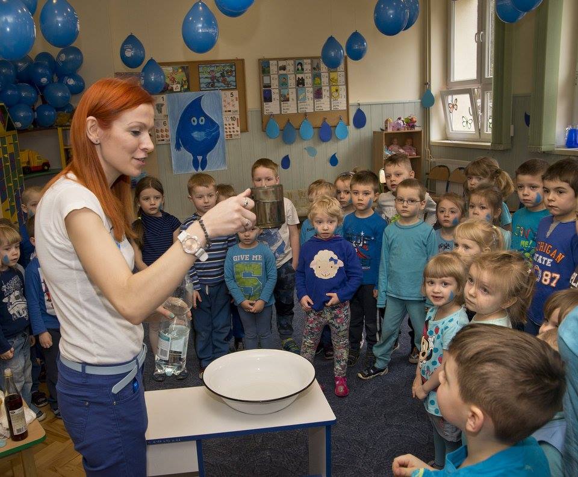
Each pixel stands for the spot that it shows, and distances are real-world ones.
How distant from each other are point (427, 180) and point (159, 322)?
5.14 meters

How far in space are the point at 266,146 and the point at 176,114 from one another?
1225 mm

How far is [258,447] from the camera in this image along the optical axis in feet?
8.73

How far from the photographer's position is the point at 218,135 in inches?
264

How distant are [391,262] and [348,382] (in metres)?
0.82

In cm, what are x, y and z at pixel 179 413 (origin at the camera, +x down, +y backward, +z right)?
(60, -179, -38)

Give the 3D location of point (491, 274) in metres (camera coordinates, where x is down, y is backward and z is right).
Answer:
(0.14, -2.02, 0.79)

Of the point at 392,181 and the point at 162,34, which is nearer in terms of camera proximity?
the point at 392,181

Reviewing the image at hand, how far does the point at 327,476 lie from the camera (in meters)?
1.85

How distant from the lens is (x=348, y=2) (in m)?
6.87

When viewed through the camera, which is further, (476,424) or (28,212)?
(28,212)

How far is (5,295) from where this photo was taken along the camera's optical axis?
2.80 meters

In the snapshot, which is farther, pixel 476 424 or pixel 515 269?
pixel 515 269

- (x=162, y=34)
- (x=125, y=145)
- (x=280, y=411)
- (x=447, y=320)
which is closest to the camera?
(x=125, y=145)

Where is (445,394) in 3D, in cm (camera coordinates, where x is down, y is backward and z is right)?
(34, -113, 34)

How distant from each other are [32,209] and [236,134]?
372cm

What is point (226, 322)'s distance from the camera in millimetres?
3467

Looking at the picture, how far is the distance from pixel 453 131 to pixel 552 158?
2035mm

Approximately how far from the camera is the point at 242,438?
8.98ft

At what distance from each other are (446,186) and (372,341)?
12.6 ft

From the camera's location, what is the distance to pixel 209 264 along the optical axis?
334cm

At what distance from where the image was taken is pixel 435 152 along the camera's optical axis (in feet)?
23.6

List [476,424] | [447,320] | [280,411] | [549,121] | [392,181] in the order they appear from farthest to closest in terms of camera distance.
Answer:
[549,121] → [392,181] → [447,320] → [280,411] → [476,424]
